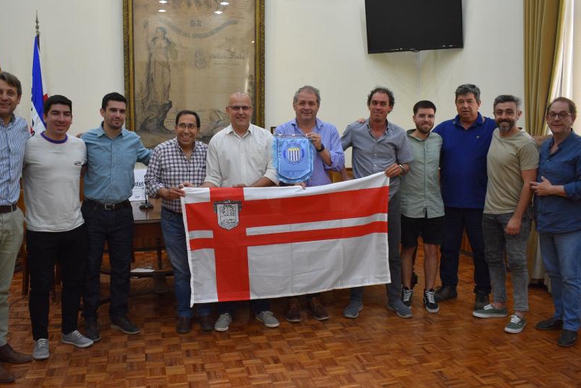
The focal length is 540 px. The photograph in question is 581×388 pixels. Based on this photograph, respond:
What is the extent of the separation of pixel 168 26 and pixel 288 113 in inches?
62.3

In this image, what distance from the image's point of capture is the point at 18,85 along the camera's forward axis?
8.70ft

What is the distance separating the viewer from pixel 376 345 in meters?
3.13

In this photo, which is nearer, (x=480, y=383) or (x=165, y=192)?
(x=480, y=383)

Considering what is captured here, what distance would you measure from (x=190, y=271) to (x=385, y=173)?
137 centimetres

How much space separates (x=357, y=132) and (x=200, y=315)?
1.56m

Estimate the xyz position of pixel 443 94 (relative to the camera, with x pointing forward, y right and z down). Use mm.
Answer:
(5959, 1676, -1091)

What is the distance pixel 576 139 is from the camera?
123 inches

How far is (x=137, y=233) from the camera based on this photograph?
3662 mm

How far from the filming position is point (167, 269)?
398 centimetres

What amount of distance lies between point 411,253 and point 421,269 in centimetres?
132

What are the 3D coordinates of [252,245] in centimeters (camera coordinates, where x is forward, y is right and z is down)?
(332, -24, 32)

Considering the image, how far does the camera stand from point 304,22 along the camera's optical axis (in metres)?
5.97

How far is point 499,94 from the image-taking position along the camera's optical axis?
505 cm

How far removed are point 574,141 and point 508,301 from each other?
54.3 inches

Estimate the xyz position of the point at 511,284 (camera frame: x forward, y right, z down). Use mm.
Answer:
(4493, 1821, 747)

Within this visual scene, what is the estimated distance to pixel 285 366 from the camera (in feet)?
9.28

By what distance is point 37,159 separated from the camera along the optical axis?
9.01 feet

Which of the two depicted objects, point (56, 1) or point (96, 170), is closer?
point (96, 170)

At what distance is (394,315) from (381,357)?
74 centimetres

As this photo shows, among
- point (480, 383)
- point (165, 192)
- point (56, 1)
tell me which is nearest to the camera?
point (480, 383)

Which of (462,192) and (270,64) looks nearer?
(462,192)

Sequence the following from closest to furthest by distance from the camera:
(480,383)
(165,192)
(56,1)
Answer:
(480,383) < (165,192) < (56,1)
